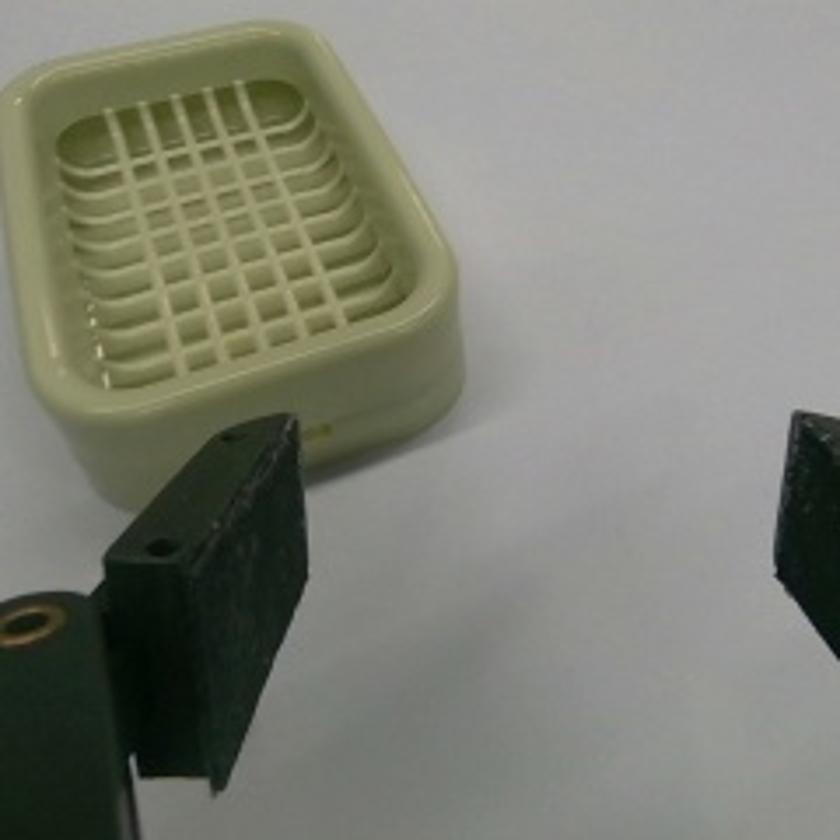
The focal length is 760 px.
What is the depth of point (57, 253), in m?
0.164
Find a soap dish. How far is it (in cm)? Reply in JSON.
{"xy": [229, 246], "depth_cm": 17.9}
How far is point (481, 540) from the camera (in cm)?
15.7
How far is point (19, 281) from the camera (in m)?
0.152
